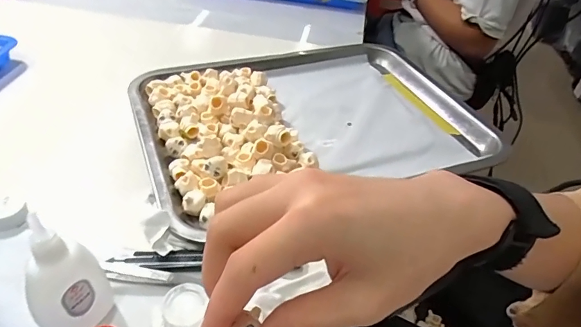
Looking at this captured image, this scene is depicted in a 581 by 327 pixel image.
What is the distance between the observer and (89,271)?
0.256 m

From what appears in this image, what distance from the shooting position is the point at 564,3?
2180 mm

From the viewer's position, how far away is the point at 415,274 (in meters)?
0.174

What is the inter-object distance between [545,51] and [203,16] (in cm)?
217.2

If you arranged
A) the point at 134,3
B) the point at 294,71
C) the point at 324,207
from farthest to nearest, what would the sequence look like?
the point at 134,3 > the point at 294,71 > the point at 324,207

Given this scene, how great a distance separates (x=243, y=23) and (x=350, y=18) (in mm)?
191

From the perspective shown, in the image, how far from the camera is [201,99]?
1.485ft

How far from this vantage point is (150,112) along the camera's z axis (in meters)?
0.443

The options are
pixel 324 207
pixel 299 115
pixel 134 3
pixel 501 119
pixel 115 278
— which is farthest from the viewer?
pixel 501 119

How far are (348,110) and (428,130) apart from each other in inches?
3.62

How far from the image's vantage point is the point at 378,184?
184 mm

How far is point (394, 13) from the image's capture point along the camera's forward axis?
1.009 metres

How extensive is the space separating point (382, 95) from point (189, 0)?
416 millimetres

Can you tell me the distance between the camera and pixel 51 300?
242 millimetres

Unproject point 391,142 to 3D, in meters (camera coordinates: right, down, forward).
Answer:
(0.107, -0.022, 0.443)

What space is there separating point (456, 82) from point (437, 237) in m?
0.829

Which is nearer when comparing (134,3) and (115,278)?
(115,278)

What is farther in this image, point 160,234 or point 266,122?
point 266,122

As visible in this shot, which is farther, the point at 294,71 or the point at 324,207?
the point at 294,71

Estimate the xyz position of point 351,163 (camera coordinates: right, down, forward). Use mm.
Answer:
(61, 0, 414)

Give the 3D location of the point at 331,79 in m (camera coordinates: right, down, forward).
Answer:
(0.052, -0.107, 0.531)

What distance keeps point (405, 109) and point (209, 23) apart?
430 mm

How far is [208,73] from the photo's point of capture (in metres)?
0.488
